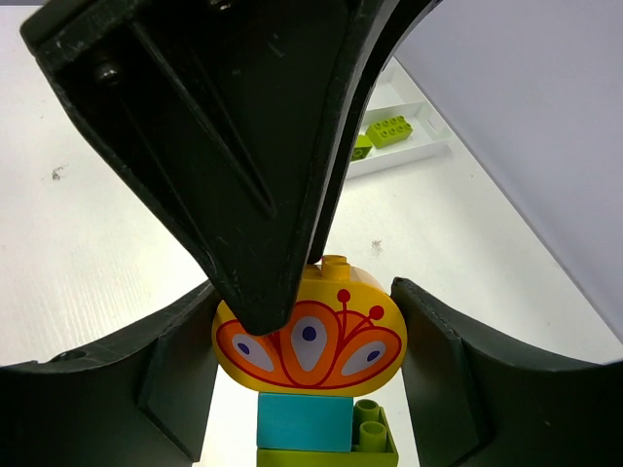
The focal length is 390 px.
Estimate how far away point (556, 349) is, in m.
0.46
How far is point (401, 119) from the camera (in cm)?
56.1
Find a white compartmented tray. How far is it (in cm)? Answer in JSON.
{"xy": [396, 96], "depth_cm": 62.2}
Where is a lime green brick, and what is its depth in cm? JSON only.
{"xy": [385, 131], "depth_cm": 53.4}
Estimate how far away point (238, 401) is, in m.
0.33
